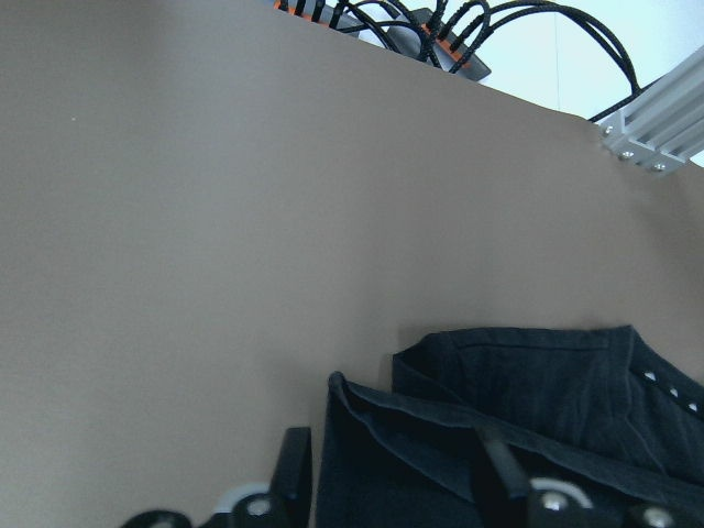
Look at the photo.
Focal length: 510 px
Determine whether pixel (235,495) is located at a distance greater than 0.05 metres from the camera. True or false? Answer: true
Between pixel (57,114) and pixel (497,307), which is further from where the shot was taken? Answer: pixel (497,307)
Is the separation between pixel (127,395) and the camera under 0.1 metres? True or false? Answer: false
Is pixel (222,383) or pixel (472,242) the nearer one? Answer: pixel (222,383)
Pixel (127,395) is how far from pixel (222,383)? Measure in metres. Round it. Number only. Answer: 0.04
